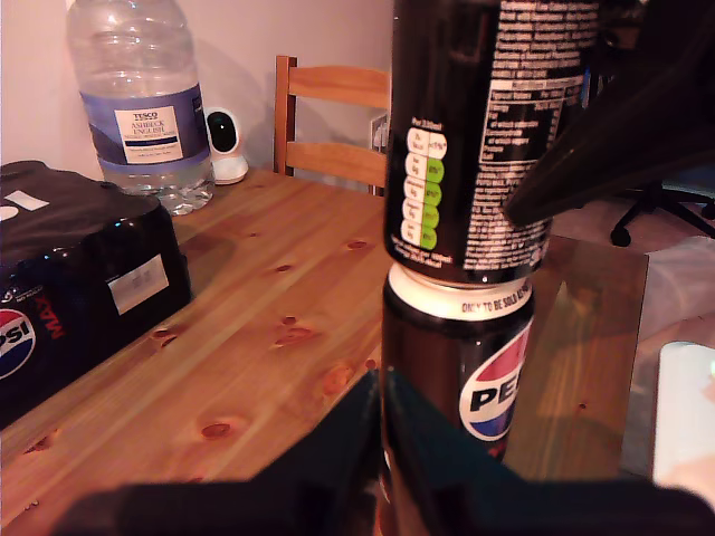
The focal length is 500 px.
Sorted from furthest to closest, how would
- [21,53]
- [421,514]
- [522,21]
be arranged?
[21,53] > [522,21] > [421,514]

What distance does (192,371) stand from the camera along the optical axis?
0.475 m

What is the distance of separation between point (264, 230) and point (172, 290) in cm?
19.8

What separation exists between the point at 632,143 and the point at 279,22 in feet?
3.254

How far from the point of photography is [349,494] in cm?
8.5

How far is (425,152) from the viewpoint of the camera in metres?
0.160

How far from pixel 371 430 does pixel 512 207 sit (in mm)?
87

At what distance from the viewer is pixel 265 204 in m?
0.781

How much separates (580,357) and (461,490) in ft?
1.576

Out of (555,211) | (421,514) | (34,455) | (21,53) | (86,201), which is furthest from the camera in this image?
(21,53)

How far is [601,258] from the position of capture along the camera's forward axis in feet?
2.146

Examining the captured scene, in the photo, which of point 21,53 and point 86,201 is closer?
point 86,201

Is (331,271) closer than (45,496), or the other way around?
(45,496)

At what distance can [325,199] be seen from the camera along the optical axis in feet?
2.620

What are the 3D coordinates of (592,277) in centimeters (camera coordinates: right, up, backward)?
(27.6, -0.4, -61.5)

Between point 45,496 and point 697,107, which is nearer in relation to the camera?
point 697,107

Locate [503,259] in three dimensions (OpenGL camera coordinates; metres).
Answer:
(0.047, 0.005, -0.172)

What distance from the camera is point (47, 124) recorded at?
659 mm

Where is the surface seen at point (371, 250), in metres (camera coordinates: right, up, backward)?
(0.008, 0.031, -0.667)

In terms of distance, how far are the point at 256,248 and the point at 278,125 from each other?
378 mm

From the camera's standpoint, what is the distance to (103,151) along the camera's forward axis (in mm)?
678

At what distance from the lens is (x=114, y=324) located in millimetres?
484
